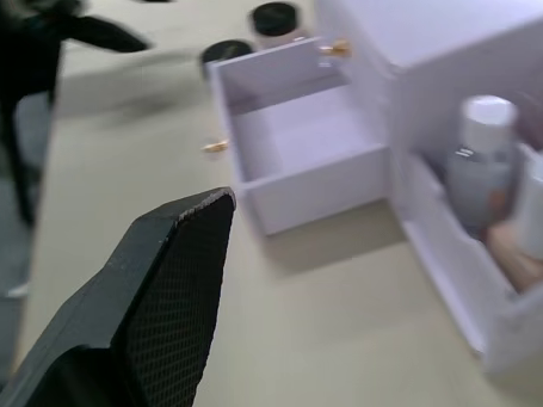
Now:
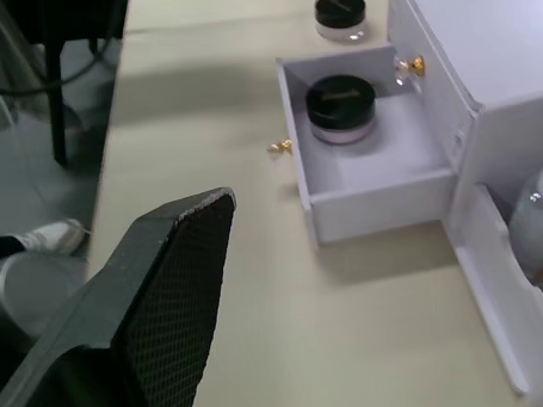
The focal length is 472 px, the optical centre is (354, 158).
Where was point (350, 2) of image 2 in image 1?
[283, 10]
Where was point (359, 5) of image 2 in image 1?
[291, 11]
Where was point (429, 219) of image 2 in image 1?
[373, 198]
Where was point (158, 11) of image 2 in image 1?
hidden
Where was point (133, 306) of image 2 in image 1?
on the gripper
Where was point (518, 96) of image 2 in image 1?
[430, 52]
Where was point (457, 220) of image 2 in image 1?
[400, 193]
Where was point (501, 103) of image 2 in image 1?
[414, 60]
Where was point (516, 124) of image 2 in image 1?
[433, 81]
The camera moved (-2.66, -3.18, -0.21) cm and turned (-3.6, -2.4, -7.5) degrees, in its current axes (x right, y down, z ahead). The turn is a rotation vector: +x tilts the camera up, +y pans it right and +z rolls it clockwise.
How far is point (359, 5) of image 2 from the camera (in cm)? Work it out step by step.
Same point in image 1: (291, 11)
Lens distortion: small
Corrected for the turn = (291, 11) rotated by (3.6, 2.4, 7.5) degrees = (332, -27)
Disparity in y = -27 - 5 = -32 px
Pixels from centre = -27 - 158 = -185 px
Depth = (focal length × move down - pixels from centre × move ahead) / disparity = (472 × (-3.18) - (-185) × (-0.21)) / (-32) = (-1500.96 - 38.85) / (-32) = -1539.81 / (-32) = 48.1 cm
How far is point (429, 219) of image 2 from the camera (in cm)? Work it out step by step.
Same point in image 1: (373, 198)
Lens distortion: small
Corrected for the turn = (373, 198) rotated by (3.6, 2.4, 7.5) degrees = (389, 172)
Disparity in y = 172 - 219 = -47 px
Pixels from centre = 172 - 158 = 14 px
Depth = (focal length × move down - pixels from centre × move ahead) / disparity = (472 × (-3.18) - 14 × (-0.21)) / (-47) = (-1500.96 - (-2.94)) / (-47) = -1498.02 / (-47) = 31.9 cm
